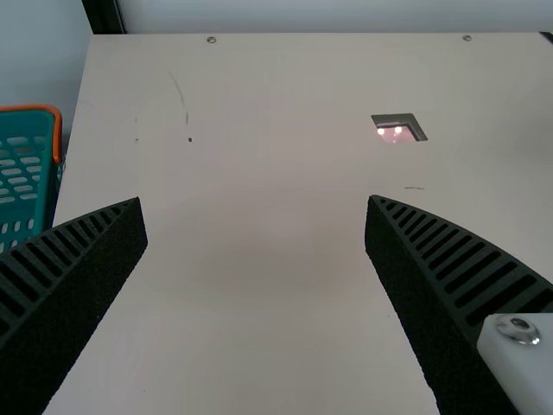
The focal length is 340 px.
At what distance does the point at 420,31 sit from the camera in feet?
2.003

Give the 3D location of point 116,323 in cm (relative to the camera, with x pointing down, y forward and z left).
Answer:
(9.7, 26.7, 12.8)

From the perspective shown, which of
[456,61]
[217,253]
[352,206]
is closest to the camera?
[217,253]

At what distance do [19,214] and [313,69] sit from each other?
1.734 feet

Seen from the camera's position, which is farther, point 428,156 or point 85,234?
point 428,156

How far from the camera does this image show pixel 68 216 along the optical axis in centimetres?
31.6

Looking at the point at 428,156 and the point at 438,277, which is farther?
the point at 428,156

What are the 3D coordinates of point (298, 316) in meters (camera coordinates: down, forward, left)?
(0.097, 0.285, -0.019)

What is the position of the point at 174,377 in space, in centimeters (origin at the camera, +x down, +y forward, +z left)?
(13.1, 25.1, 7.7)

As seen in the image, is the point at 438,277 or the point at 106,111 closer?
the point at 438,277

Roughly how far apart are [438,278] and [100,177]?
13.50 inches

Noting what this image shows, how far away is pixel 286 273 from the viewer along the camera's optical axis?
0.306m

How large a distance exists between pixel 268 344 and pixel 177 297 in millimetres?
85

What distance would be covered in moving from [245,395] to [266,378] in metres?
0.019

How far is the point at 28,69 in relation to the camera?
0.537 m

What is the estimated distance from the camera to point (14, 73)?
538 mm

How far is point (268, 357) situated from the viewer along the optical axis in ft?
0.869

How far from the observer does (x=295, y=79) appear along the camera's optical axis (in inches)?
18.37

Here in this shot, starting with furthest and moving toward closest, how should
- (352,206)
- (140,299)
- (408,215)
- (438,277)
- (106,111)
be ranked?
(106,111) → (352,206) → (140,299) → (408,215) → (438,277)

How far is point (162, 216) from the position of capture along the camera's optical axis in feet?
1.067

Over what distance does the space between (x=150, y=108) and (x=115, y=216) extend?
0.337 metres

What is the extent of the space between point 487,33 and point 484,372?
72.8 centimetres

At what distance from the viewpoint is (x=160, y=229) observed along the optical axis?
12.49 inches
